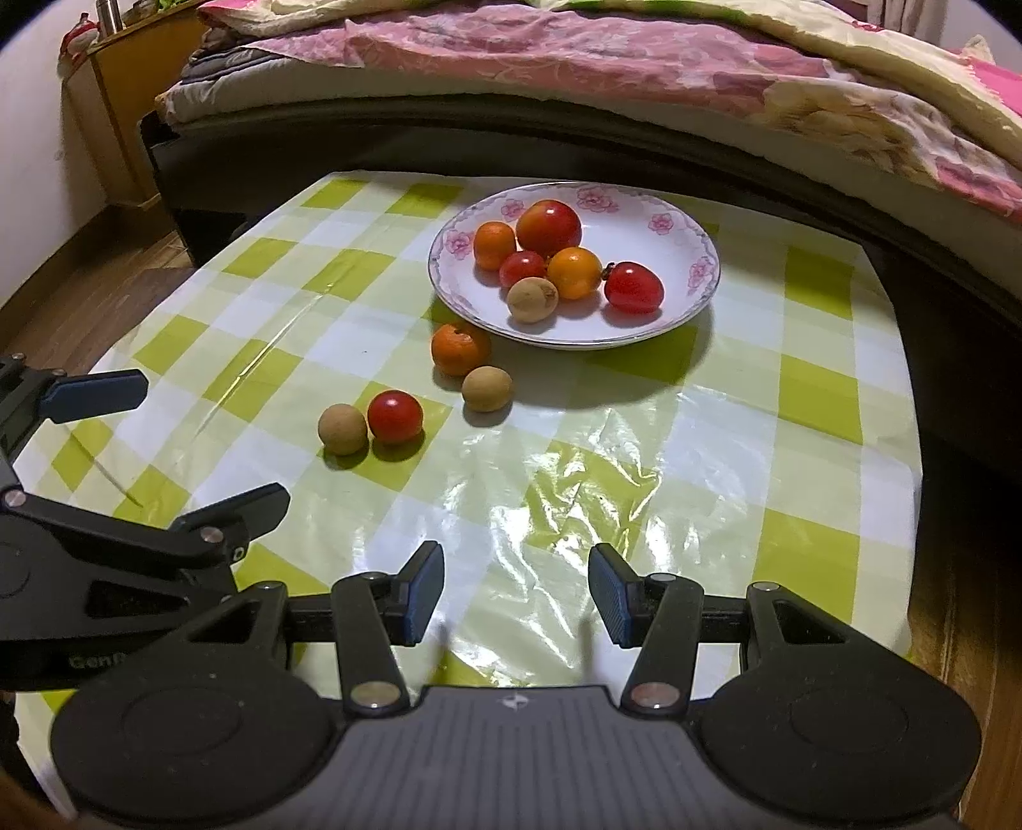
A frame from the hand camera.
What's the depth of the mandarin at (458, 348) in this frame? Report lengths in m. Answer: 0.248 m
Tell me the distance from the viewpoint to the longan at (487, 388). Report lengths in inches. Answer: 9.3 in
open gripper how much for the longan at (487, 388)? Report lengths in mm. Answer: 27 mm
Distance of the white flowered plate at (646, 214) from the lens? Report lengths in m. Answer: 0.310 m
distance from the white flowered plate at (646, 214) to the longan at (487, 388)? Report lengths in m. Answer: 0.192 m
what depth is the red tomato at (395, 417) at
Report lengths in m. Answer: 0.227 m
